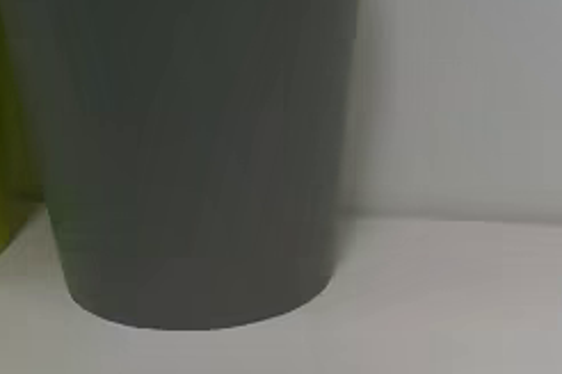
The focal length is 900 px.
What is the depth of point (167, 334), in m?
0.466
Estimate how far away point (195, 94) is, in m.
0.405
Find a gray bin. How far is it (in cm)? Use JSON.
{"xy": [183, 71], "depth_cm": 39.8}
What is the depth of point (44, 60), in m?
0.417
